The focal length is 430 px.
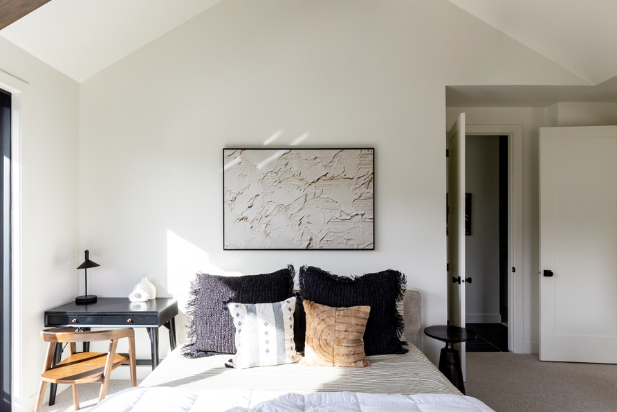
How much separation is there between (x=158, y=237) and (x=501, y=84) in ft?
9.63

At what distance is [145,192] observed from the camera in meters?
3.29

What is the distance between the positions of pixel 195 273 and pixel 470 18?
2889 millimetres

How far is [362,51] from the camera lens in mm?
3322

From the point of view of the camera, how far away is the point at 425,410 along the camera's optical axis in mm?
1762

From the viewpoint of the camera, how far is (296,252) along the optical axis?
327 cm

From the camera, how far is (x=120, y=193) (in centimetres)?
330

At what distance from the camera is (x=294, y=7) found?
3323 millimetres

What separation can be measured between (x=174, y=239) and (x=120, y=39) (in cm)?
152

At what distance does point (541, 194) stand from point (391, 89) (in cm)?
177

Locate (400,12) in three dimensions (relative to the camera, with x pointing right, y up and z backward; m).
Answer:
(0.71, 1.50, -3.34)

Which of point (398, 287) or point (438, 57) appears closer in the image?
point (398, 287)

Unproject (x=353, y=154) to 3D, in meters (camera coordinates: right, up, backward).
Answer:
(0.34, 0.39, -3.25)

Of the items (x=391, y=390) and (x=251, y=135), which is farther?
(x=251, y=135)

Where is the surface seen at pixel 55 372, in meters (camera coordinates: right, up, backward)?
(-1.44, -0.95, -2.40)

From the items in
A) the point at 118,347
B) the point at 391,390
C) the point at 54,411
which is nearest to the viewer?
the point at 391,390

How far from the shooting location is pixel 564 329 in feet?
12.5

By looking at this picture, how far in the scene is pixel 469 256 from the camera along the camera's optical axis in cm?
548

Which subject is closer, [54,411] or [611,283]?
[54,411]

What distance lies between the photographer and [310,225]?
10.6ft

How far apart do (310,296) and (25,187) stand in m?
1.95

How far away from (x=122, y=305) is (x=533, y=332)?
12.2 ft

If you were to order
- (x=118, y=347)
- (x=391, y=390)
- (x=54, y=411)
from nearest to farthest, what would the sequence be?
(x=391, y=390) < (x=54, y=411) < (x=118, y=347)
